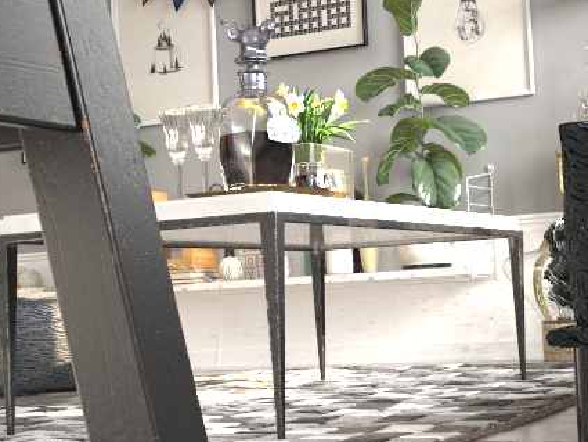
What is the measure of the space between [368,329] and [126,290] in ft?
15.9

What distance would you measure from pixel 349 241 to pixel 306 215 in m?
1.15

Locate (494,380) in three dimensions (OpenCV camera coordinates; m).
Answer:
(0.60, 0.48, 3.62)

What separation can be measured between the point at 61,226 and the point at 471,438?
1.85 metres

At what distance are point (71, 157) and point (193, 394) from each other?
0.12 m

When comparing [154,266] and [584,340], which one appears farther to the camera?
[584,340]

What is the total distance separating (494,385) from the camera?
3.39m

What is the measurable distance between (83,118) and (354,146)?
192 inches

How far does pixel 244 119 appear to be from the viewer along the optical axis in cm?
261

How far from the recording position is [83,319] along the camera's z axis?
0.57 meters

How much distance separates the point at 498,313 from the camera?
16.6 feet

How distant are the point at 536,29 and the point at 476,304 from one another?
1173 mm

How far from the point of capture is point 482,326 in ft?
16.7

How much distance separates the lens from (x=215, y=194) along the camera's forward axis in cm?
262

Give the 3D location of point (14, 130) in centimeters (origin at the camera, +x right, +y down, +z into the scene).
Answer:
(-14, -4, 61)

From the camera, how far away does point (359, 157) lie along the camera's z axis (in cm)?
542

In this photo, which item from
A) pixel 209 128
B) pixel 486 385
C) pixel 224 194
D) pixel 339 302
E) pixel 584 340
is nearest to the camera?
pixel 584 340

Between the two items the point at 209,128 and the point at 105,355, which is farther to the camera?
the point at 209,128

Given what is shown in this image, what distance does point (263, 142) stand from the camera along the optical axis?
2607 mm

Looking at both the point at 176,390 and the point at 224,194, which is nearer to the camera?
the point at 176,390

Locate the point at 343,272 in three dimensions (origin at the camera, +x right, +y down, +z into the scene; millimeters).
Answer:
(210, 214, 5116)

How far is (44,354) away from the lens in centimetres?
445

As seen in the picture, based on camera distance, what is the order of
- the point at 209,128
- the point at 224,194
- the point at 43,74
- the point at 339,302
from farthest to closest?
the point at 339,302
the point at 209,128
the point at 224,194
the point at 43,74
